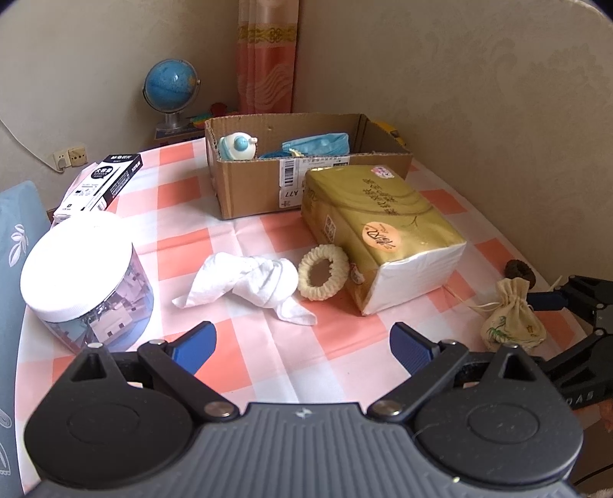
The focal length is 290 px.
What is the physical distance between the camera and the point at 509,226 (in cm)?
32.2

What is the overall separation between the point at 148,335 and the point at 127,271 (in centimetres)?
5.9

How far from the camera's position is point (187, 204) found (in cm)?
31.0

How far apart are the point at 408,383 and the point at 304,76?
2.925 feet

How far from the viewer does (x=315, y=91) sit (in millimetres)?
713

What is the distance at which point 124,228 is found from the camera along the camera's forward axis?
0.179 m

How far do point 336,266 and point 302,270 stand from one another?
0.030 metres

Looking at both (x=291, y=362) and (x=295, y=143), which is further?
(x=295, y=143)

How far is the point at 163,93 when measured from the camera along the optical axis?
802 mm

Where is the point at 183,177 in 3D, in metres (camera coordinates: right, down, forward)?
(-0.160, -0.108, 0.351)

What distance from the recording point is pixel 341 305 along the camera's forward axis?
22.8 centimetres

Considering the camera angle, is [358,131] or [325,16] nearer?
[358,131]

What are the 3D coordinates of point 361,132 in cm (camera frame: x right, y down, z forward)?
(8.8, -18.8, 39.5)

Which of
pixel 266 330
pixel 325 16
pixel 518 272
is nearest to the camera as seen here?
pixel 266 330

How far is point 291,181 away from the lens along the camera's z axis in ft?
0.916

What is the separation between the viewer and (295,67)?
76.9 centimetres

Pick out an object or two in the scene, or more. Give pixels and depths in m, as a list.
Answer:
- blue cloth (317, 145): 0.333 m
- globe (172, 85): 0.796 m
- crumpled white cloth (252, 282): 0.203 m
- cream scrunchie (323, 271): 0.235 m
- white lid (84, 275): 0.143 m
- small blue-white toy (237, 147): 0.311 m

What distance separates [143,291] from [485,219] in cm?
41.8
